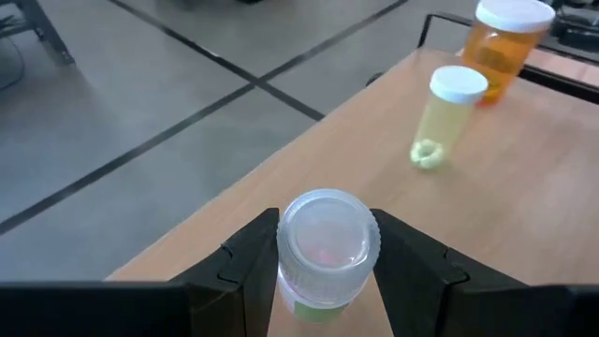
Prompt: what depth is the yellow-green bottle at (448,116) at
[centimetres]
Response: The yellow-green bottle at (448,116) sits about 16.6 cm away.

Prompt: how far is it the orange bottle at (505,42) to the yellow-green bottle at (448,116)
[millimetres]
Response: About 83 mm, straight-line.

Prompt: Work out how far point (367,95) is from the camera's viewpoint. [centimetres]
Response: Looks like 23.8 cm.

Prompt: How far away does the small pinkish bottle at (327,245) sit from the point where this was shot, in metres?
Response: 0.093 m or so.

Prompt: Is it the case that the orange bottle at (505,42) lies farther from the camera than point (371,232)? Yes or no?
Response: yes

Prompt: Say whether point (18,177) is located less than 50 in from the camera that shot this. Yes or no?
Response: no

